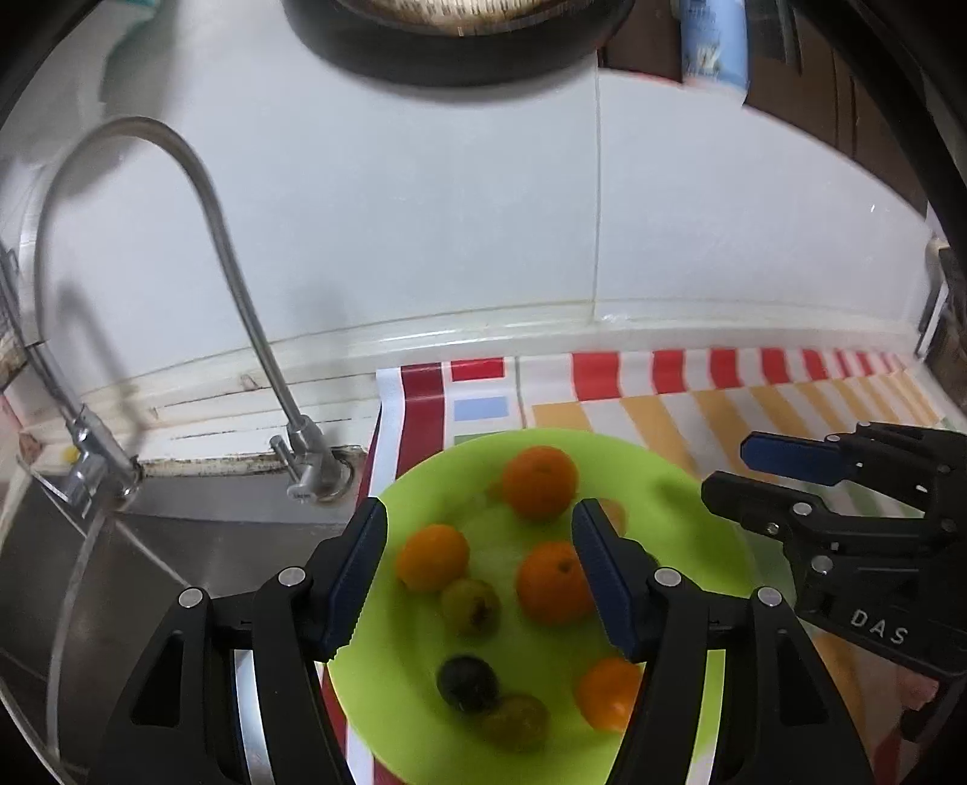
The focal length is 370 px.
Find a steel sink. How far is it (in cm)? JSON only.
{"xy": [181, 561], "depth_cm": 20.9}
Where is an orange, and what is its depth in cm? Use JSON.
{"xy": [537, 481], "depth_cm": 18.8}
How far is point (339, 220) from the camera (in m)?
0.225
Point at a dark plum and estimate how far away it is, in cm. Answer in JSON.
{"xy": [466, 682], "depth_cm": 12.2}
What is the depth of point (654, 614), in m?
0.067
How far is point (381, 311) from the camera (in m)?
0.278
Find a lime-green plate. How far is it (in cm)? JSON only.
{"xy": [689, 487], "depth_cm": 19.1}
